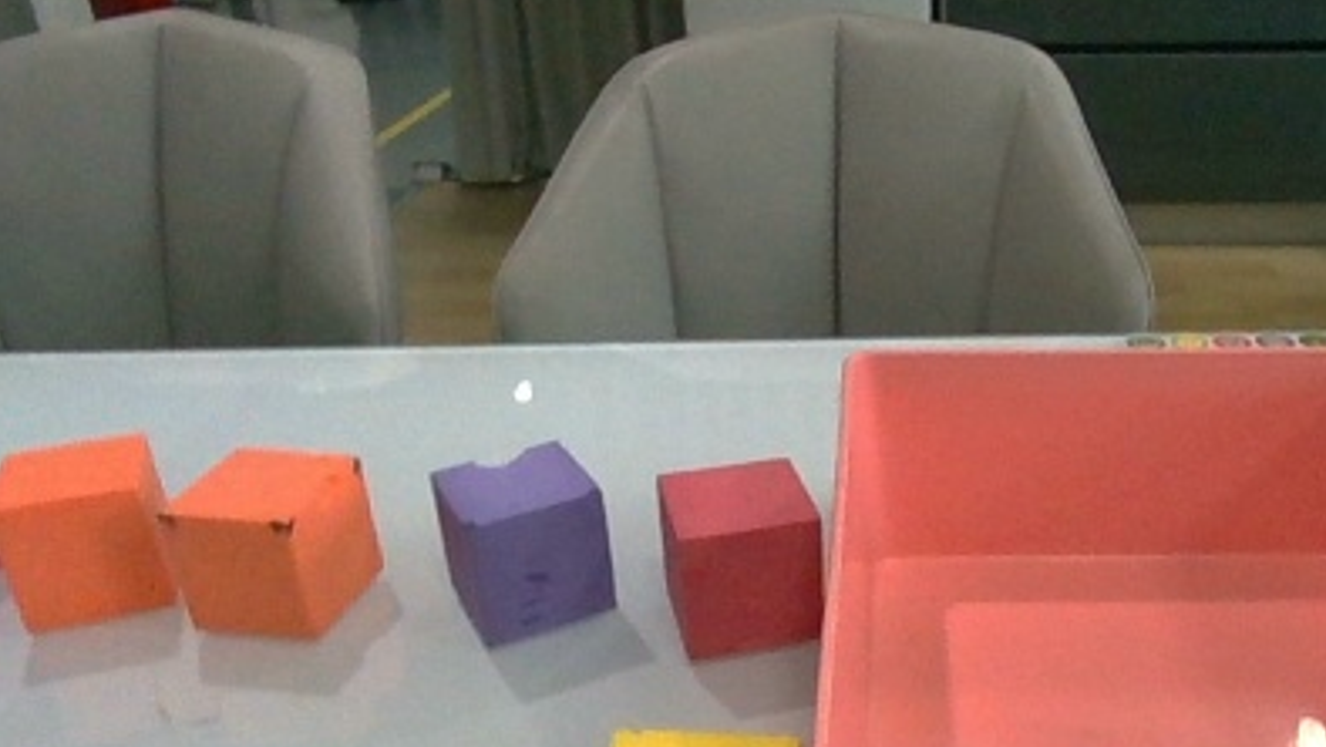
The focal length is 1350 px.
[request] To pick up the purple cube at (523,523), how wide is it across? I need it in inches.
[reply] 2.7 inches
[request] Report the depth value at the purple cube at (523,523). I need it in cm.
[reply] 55.7 centimetres
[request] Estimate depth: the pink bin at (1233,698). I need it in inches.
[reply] 21.2 inches
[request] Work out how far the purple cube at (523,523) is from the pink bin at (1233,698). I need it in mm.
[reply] 299 millimetres
